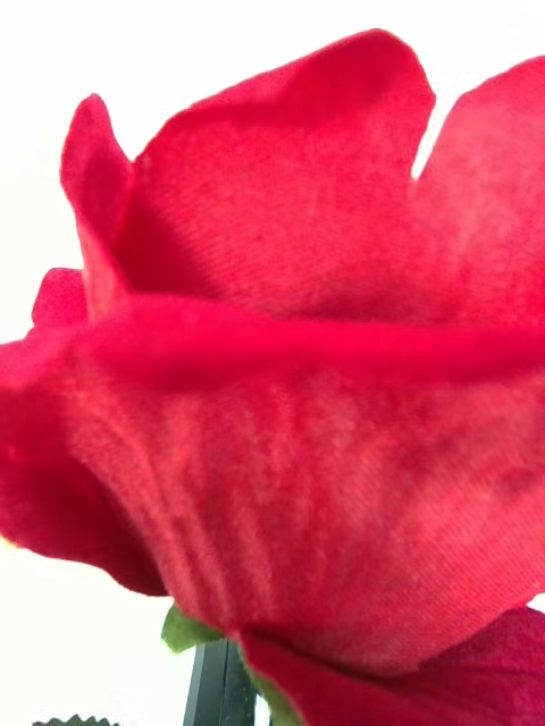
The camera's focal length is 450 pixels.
The distance between the lens and the spot at (315, 8) is 184 millimetres.
The distance between the lens and the spot at (244, 19) is 182 millimetres.
The segment joining the spot at (224, 1) and the spot at (394, 14) has a length of 71 millimetres.
